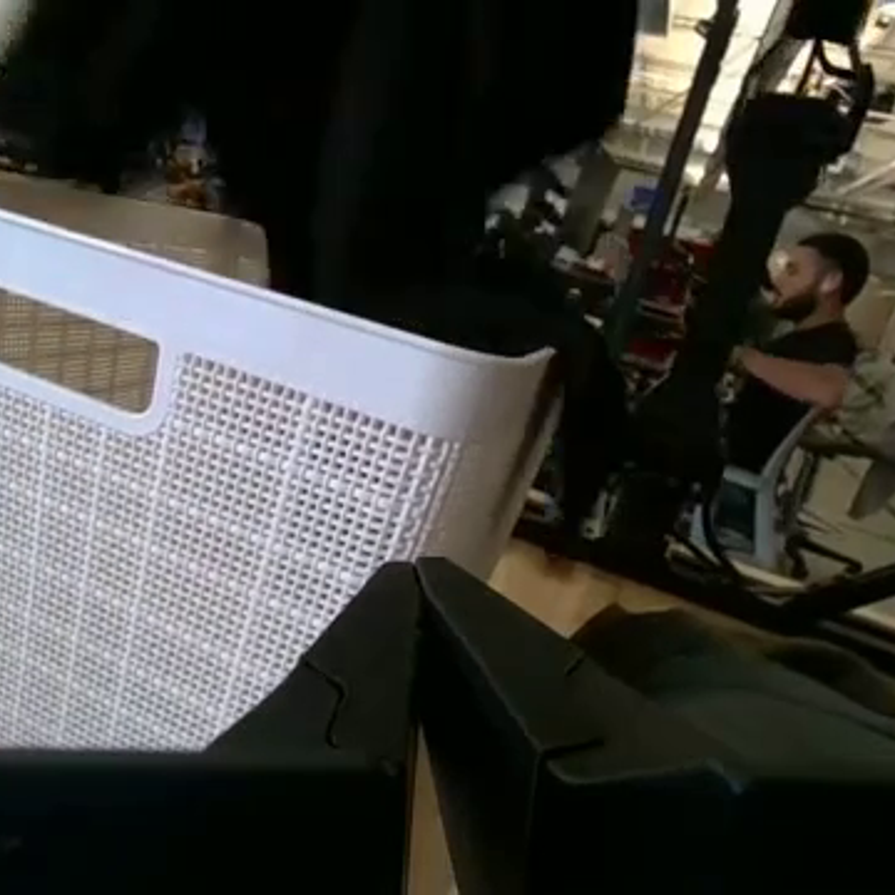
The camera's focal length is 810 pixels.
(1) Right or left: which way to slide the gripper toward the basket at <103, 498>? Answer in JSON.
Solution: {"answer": "left"}
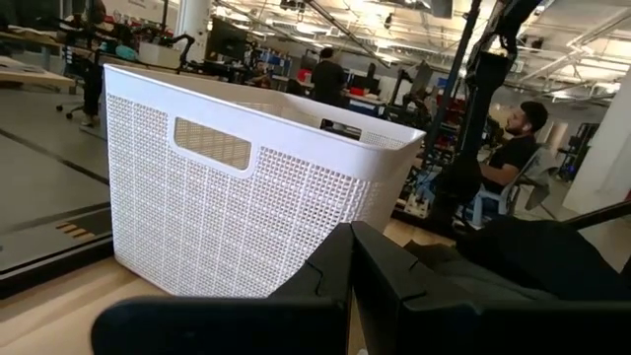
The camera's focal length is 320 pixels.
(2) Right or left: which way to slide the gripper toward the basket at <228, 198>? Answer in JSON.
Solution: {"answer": "left"}
